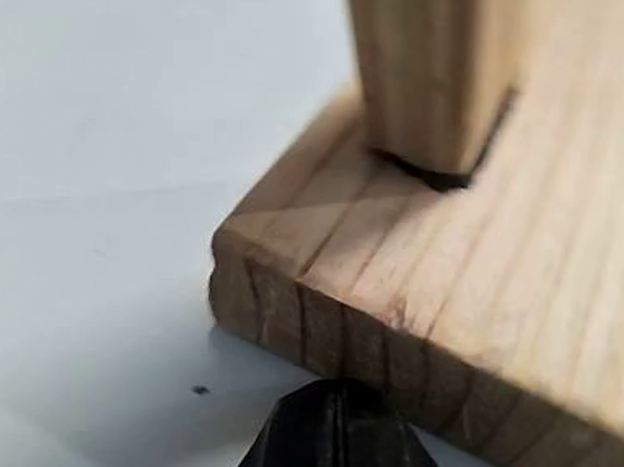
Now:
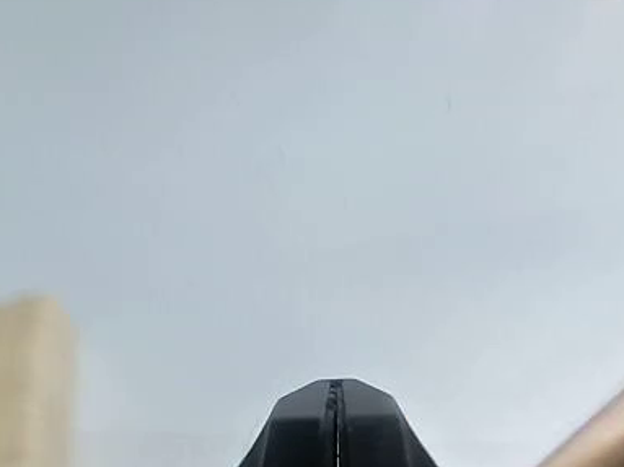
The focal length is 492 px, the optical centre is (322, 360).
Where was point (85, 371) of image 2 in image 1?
out of view
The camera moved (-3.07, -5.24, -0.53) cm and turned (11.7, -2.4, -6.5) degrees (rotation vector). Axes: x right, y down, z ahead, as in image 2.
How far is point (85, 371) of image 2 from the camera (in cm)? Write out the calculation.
Match in image 1: out of view, so can't triangulate
Depth by eye: about 13.8 cm
